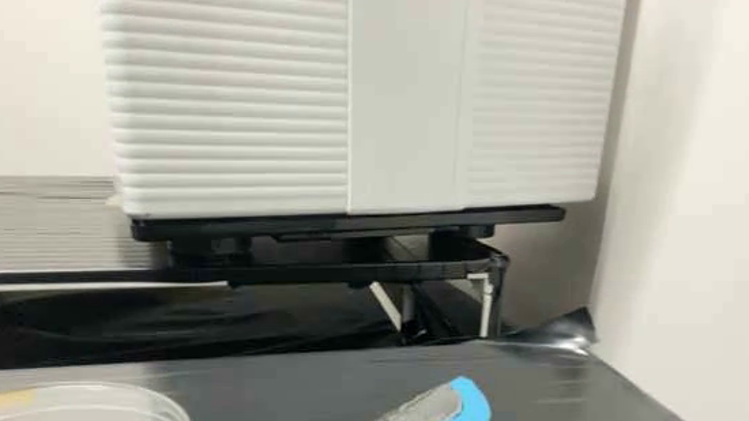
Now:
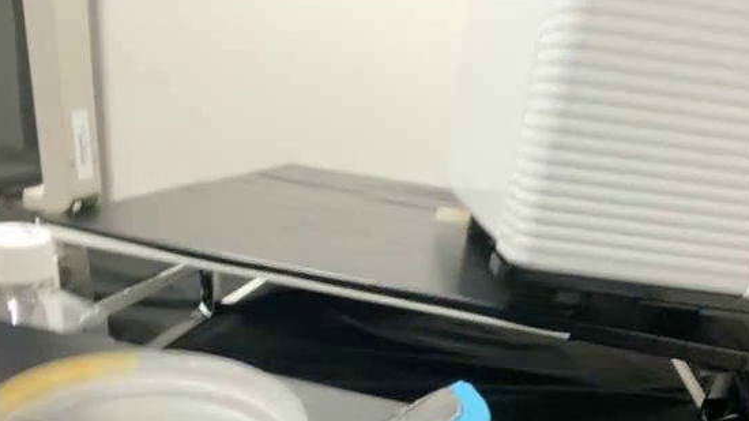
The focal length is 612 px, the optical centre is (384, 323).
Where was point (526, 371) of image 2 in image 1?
[249, 339]
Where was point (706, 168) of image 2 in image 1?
[280, 102]
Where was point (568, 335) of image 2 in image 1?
[227, 282]
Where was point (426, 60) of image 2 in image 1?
[88, 49]
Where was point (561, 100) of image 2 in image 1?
[126, 50]
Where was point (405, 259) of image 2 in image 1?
[62, 245]
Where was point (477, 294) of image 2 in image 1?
[134, 263]
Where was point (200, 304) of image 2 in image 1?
out of view
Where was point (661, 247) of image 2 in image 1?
[265, 180]
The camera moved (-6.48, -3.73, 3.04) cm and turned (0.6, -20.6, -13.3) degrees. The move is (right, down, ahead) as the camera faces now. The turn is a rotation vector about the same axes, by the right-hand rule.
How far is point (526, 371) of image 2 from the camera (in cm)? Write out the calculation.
Match in image 1: (249, 339)
Lens distortion: small
With the camera's turn undone = (249, 339) rotated by (-0.6, 20.6, 13.3) degrees = (469, 340)
Shift in x = 469 - 526 = -57 px
Pixels from centre = 469 - 384 = 85 px
Depth = (focal length · move right - pixels from centre · move ahead) / shift = (612 · (-6.48) - 85 · 3.04) / (-57) = (-3965.76 - 258.4) / (-57) = -4224.16 / (-57) = 74.1 cm
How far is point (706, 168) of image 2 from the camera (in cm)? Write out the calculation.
Match in image 1: (280, 102)
Lens distortion: small
With the camera's turn undone = (280, 102) rotated by (-0.6, 20.6, 13.3) degrees = (555, 113)
Shift in x = 555 - 706 = -151 px
Pixels from centre = 555 - 384 = 171 px
Depth = (focal length · move right - pixels from centre · move ahead) / shift = (612 · (-6.48) - 171 · 3.04) / (-151) = (-3965.76 - 519.84) / (-151) = -4485.6 / (-151) = 29.7 cm
